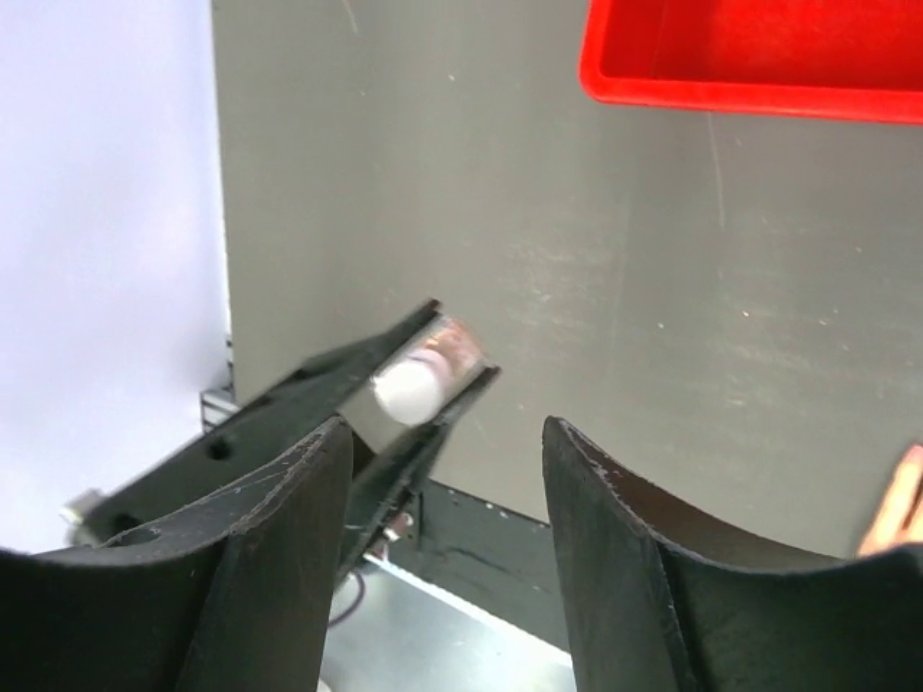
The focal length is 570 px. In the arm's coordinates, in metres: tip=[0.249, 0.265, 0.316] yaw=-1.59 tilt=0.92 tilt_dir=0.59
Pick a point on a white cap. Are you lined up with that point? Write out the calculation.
White cap: pixel (408, 388)
Going straight down, the gripper lands at: (712, 325)
Gap right in the image ≈ -0.019 m
Gap up in the image ≈ 0.007 m (measured parallel to the ground, though from here the point appears below the landing spot)
Image right, in the arm's axes = (cos(yaw), sin(yaw)) = (cos(-1.59), sin(-1.59)) = (-0.019, -1.000)
Image up, in the arm's axes = (-sin(yaw), cos(yaw)) = (1.000, -0.019)
Move = gap right · image right + gap up · image up = -0.019 · (-0.019, -1.000) + 0.007 · (1.000, -0.019) = (0.007, 0.019) m
Goal = tip + move = (0.249, 0.265) + (0.007, 0.019) = (0.256, 0.284) m
Length of the move = √(0.007² + 0.019²) = 0.02025 m
Lined up (within 0.02 m)? 0.02025 ≥ 0.02, so no
